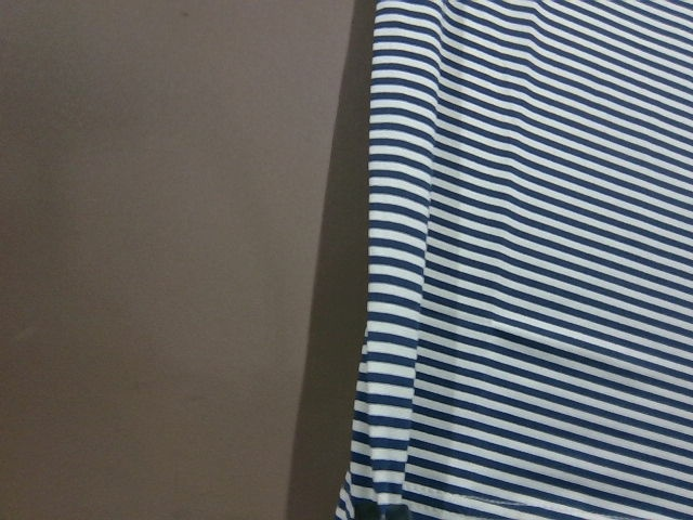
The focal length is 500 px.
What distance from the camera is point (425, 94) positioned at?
177mm

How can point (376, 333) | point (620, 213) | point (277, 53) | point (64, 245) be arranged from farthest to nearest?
point (620, 213), point (277, 53), point (64, 245), point (376, 333)

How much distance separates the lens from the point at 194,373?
183 mm

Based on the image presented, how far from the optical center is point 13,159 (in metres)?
0.184

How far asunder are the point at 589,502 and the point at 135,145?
0.739 ft

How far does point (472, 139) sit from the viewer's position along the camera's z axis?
8.64 inches

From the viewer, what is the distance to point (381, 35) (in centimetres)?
18.2

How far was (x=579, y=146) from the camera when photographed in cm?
23.2

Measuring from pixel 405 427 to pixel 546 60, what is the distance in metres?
0.188

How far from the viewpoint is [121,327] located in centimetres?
18.1

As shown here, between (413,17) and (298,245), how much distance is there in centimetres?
9.4

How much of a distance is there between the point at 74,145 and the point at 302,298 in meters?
0.103

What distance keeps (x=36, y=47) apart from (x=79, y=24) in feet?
0.060

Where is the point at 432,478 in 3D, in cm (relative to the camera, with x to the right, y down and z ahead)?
(3.2, 8.0, 18.6)

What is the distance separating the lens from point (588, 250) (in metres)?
0.224

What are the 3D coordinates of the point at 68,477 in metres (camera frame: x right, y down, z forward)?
(-0.095, 0.073, 0.171)

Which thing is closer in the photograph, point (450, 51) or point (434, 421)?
point (434, 421)

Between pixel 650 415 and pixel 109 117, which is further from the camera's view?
pixel 650 415

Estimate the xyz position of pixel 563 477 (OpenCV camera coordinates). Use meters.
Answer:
(0.086, 0.085, 0.199)

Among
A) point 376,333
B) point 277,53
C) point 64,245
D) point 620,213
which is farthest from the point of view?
point 620,213

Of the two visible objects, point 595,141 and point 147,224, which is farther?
point 595,141

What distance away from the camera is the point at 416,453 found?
0.613 feet

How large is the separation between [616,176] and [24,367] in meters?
0.256
